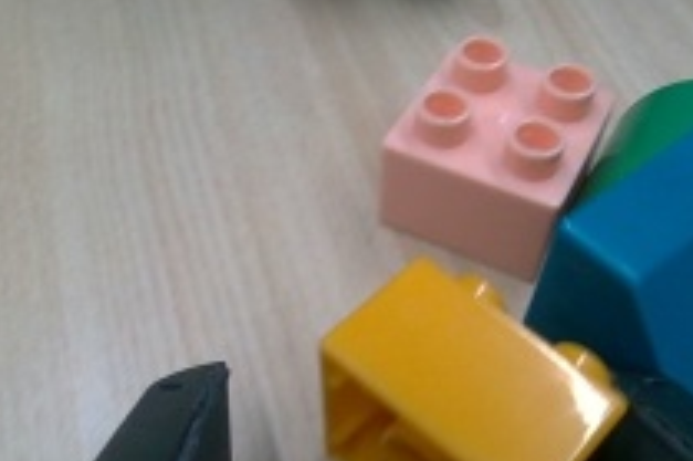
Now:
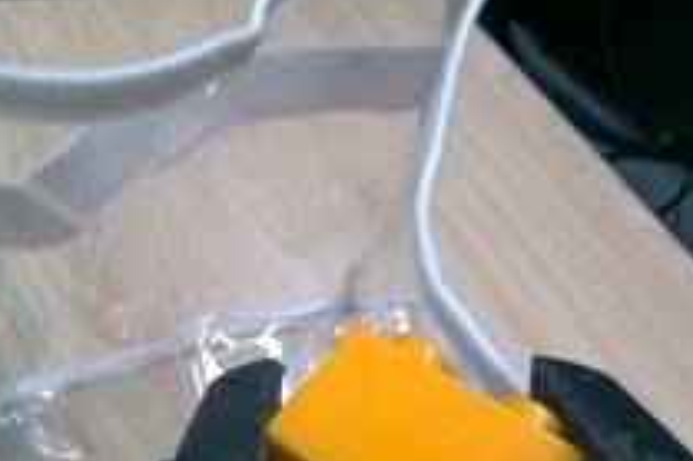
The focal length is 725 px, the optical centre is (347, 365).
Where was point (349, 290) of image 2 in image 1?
out of view
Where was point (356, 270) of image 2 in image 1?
out of view
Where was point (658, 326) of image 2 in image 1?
out of view
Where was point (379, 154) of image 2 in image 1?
out of view
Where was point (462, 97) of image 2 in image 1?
out of view
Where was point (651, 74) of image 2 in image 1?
out of view
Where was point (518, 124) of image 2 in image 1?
out of view
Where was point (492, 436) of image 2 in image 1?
moved
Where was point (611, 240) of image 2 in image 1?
out of view
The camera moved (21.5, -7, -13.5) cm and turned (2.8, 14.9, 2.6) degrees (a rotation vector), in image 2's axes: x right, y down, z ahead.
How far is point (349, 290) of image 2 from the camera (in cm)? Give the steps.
In image 1: out of view, so can't triangulate
Depth ≈ 38.2 cm
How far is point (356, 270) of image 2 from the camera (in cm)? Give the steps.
In image 1: out of view, so can't triangulate
Depth ≈ 38.7 cm
